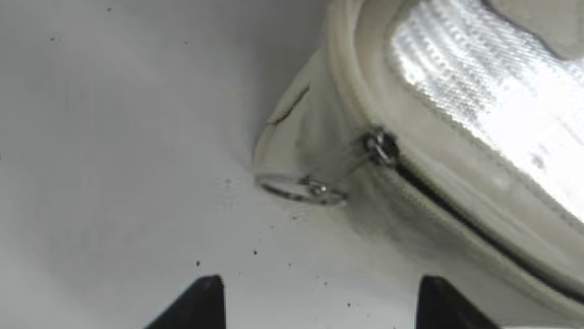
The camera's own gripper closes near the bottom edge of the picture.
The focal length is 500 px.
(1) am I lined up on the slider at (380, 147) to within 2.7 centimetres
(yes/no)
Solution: No
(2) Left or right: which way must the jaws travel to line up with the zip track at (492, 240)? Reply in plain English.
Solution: From what I can see, right.
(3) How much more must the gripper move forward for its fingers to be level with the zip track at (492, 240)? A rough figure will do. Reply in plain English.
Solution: Approx. 2 centimetres.
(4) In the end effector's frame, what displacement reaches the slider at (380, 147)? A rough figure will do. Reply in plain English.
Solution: The gripper should go 2 centimetres to the right, 4 centimetres up and 2 centimetres forward.
